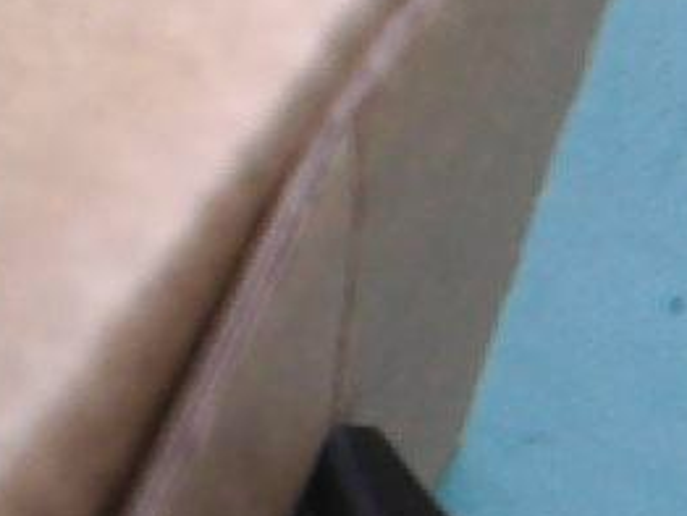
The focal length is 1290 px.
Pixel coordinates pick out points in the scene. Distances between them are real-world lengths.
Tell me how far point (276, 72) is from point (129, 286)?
0.055ft

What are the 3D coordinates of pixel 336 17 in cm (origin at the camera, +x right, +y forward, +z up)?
(0.0, 8.0, 1.5)

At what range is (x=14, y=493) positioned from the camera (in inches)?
2.54

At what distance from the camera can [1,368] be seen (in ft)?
0.22

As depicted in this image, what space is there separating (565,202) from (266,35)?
19.7 cm

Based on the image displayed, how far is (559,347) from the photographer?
0.846 ft

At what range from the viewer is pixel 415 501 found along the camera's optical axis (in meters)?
0.11

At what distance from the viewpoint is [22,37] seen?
0.08m

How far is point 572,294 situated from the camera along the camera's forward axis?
0.859ft

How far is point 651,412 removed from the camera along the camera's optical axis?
9.98 inches

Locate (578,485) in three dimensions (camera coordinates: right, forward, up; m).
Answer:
(0.042, 0.248, -0.041)

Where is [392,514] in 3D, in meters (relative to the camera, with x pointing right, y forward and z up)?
(0.004, 0.102, -0.020)

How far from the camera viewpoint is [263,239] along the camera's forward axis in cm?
7.7

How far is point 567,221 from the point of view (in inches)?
10.54
